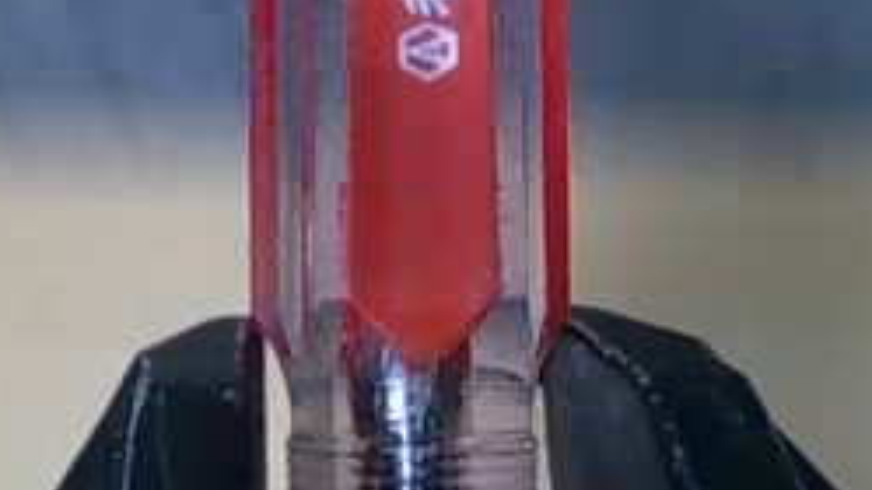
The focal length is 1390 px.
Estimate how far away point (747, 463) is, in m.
0.080
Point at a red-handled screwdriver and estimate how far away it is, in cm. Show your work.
Pixel: (411, 113)
Edge pixels: (253, 257), (565, 257)
Span in pixels = 565 - 253 = 312 px
Real span ≈ 2.3 cm
Distance from the camera = focal length · real span / span in pixels = 1390 · 2.3 / 312 = 10.2 cm
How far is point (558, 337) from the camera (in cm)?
10.1
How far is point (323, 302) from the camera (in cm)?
9.6
